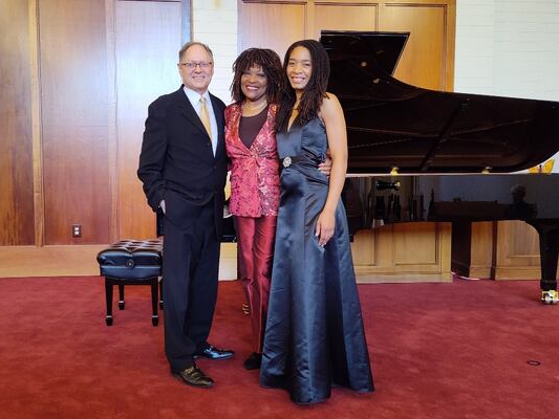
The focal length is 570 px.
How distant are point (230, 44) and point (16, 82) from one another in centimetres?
199

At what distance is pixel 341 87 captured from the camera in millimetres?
3611

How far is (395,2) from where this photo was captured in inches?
206

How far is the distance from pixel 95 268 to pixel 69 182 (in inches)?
32.9

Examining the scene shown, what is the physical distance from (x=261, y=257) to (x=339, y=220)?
0.39m

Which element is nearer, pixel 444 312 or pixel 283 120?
pixel 283 120

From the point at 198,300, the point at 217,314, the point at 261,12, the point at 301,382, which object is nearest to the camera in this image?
the point at 301,382

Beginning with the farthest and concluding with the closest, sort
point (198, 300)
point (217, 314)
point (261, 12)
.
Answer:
point (261, 12) → point (217, 314) → point (198, 300)

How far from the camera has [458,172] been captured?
4.43 meters

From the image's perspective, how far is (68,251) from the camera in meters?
5.23

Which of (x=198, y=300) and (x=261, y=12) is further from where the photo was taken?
(x=261, y=12)

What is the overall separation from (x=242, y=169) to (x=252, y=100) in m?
0.31

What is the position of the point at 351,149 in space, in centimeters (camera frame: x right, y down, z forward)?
(53, -44, 414)

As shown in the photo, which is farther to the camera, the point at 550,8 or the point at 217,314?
the point at 550,8

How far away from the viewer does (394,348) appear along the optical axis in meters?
3.05

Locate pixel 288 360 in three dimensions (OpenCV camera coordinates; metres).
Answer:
(0.04, 0.62, 2.34)

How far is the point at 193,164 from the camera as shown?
2431 mm

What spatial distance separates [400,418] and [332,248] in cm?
70

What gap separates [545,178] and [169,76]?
129 inches

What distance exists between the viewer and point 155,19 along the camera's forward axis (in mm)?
5110

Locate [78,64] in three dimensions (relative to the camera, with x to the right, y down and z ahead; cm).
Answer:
(-184, -133, 515)

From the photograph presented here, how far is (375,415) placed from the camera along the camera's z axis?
2169 millimetres

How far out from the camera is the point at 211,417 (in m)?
2.15
